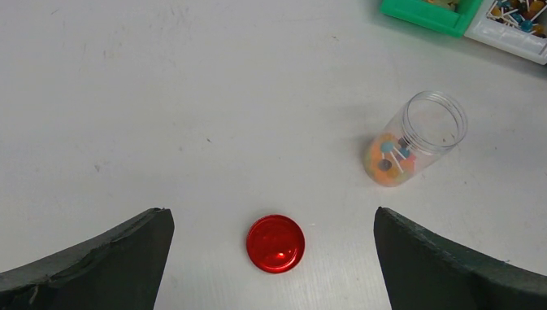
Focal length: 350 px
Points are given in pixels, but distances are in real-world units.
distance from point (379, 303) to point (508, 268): 33.8 cm
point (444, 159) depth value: 45.6 cm
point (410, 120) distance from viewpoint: 34.2 cm
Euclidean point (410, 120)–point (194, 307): 29.3 cm
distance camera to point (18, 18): 48.6 cm
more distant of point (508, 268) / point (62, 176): Point (62, 176)
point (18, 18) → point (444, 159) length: 60.3 cm
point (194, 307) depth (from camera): 36.7 cm
